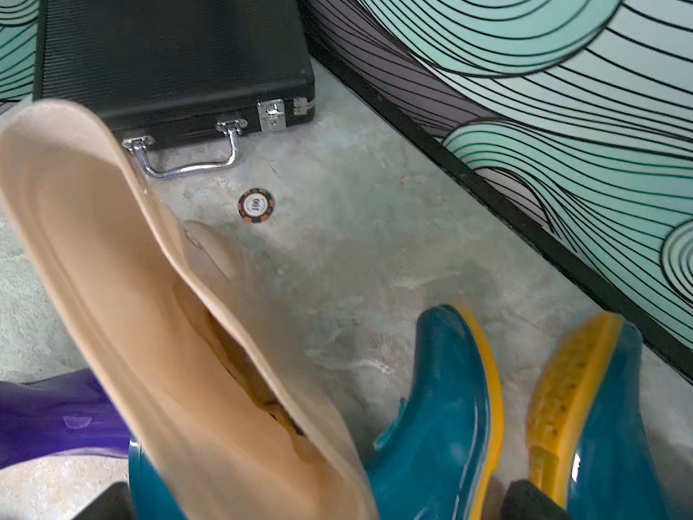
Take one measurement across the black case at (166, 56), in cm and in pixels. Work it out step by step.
Real size ≈ 29.9 cm
Edge pixels: (34, 76), (304, 36)
Apparent size = sqrt((304 - 34)^2 + (76 - 36)^2) = 273 px
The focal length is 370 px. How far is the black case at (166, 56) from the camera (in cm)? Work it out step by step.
Distance from the camera = focal length * real size / apparent size = 370 * 29.9 / 273 = 40.5 cm
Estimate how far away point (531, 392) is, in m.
0.359
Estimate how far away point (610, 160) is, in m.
0.332
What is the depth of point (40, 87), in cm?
40.1
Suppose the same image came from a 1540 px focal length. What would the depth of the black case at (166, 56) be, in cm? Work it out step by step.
Distance from the camera = focal length * real size / apparent size = 1540 * 29.9 / 273 = 168.7 cm
